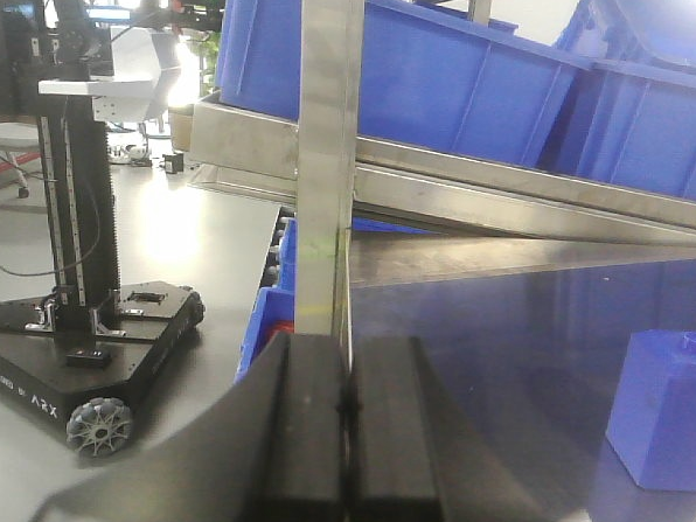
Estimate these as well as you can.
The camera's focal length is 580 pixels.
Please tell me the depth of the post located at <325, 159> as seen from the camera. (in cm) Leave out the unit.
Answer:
62.2
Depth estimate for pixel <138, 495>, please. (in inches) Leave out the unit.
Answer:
2.4
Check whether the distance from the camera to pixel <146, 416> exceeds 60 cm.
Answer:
yes
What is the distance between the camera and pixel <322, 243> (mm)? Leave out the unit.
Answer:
659
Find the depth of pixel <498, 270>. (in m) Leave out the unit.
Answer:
0.578
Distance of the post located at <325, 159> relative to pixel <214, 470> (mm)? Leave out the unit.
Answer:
569
